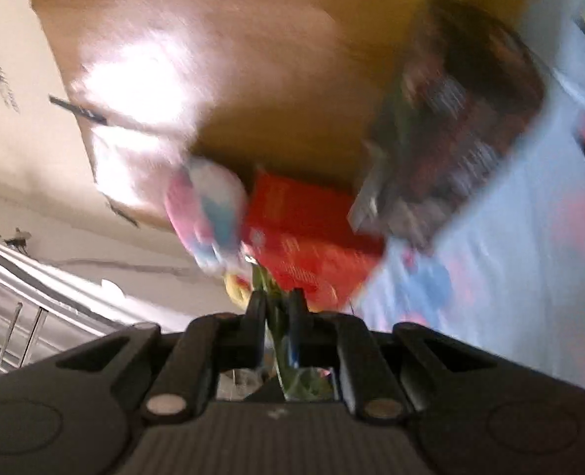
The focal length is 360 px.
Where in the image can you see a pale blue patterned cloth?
[506,291]

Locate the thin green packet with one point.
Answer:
(279,330)

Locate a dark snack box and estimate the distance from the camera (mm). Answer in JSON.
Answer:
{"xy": [457, 133], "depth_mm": 212}

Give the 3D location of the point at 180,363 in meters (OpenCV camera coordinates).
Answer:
(-0.023, 0.026, 0.070)

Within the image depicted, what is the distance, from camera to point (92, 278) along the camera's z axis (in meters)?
0.882

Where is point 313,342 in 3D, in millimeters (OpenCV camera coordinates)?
(6, 27, 90)

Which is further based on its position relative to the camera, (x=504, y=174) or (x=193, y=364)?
(x=504, y=174)

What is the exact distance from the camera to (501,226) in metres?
0.212

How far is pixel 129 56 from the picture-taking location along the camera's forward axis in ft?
1.241

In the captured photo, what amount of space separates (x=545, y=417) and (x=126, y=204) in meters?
0.791

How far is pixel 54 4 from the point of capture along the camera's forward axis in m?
0.307

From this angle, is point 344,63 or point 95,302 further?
point 95,302

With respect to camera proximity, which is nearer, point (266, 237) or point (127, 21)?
point (127, 21)

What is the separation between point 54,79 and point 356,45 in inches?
18.47

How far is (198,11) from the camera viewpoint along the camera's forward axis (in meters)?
0.311

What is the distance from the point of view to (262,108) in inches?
16.81

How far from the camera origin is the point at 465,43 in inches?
8.03

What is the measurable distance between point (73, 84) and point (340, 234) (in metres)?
0.447

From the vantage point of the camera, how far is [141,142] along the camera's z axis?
530 millimetres

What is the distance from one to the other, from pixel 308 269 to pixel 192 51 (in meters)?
0.335

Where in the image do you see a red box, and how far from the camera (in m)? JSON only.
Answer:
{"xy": [309, 232], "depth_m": 0.489}
